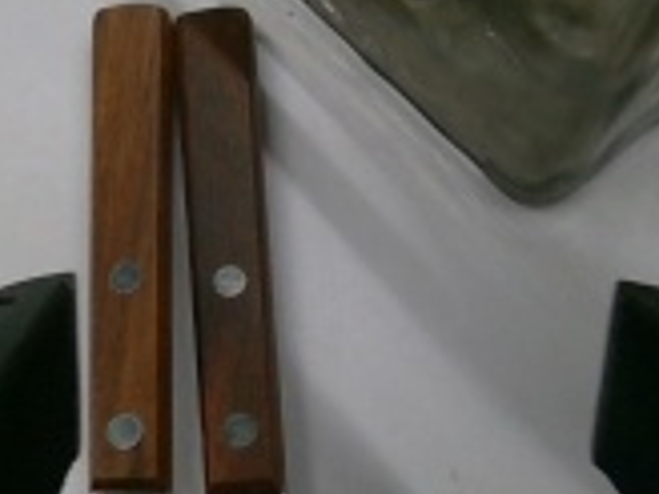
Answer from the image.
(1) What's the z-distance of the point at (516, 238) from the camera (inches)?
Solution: 6.6 inches
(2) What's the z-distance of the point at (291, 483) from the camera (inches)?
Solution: 5.9 inches
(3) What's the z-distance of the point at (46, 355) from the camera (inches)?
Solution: 3.4 inches
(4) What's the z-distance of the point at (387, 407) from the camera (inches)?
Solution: 6.1 inches
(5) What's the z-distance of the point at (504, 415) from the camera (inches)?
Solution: 6.1 inches
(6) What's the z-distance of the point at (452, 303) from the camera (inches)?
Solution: 6.4 inches
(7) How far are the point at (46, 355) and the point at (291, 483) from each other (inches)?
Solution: 2.9 inches
